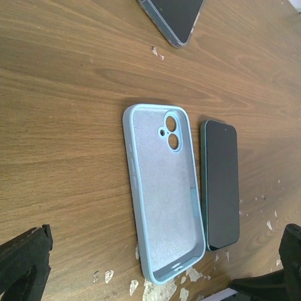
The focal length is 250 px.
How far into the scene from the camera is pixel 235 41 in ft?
1.209

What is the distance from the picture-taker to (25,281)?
8.4 cm

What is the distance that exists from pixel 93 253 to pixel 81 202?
3.8cm

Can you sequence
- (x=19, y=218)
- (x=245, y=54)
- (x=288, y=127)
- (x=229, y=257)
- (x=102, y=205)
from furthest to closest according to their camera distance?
(x=288, y=127), (x=245, y=54), (x=229, y=257), (x=102, y=205), (x=19, y=218)

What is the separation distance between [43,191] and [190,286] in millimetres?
176

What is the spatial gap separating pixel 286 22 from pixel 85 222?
660 mm

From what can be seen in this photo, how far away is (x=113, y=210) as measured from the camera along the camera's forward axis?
7.47 inches

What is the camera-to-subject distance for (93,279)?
0.172m

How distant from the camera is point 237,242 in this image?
313mm

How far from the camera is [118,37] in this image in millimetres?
211

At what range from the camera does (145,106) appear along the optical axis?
0.684 feet

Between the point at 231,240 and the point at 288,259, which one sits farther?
the point at 231,240

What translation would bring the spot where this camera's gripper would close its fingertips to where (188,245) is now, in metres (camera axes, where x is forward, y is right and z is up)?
(0.144, 0.032, -0.058)

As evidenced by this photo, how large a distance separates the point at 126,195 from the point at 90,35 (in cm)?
12.9

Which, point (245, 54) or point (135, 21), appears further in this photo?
point (245, 54)

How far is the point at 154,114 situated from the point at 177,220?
0.332 feet

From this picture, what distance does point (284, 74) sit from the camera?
525 mm

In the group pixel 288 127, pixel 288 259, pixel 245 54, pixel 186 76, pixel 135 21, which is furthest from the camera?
pixel 288 127

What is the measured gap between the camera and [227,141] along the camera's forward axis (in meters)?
0.299

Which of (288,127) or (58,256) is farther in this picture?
(288,127)

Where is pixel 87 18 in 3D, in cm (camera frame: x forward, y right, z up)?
(19.2, -4.8, 10.2)

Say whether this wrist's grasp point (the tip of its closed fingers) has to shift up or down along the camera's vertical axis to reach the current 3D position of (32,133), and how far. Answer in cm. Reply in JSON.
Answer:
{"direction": "up", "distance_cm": 4.6}

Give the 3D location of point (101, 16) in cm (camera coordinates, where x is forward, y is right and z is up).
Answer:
(20.1, -4.0, 10.9)

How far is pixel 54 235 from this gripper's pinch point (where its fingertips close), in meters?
0.093

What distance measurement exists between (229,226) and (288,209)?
0.238 m

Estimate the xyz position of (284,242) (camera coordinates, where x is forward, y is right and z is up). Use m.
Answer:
(0.088, 0.050, -0.034)

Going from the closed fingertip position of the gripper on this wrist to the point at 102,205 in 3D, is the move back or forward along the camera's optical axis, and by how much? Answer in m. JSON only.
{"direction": "forward", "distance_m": 0.089}
